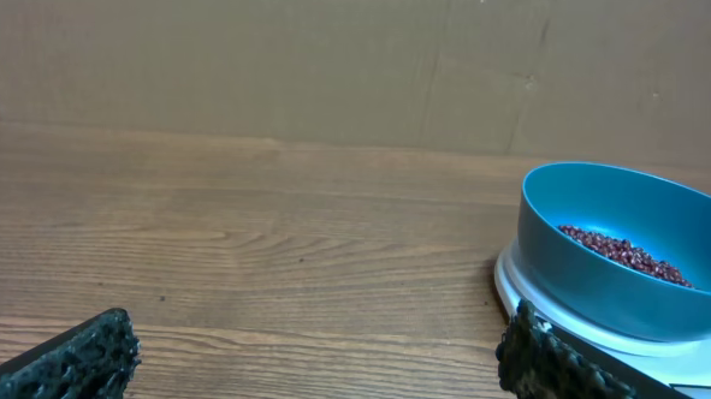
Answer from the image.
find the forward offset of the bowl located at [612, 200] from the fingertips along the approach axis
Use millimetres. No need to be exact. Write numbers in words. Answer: two hundred forty-eight millimetres
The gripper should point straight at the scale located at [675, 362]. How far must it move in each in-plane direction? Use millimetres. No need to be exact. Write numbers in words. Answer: right two hundred forty-one millimetres, down one hundred fifty-one millimetres
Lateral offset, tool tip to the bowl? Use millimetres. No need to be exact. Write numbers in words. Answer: right two hundred sixty-four millimetres
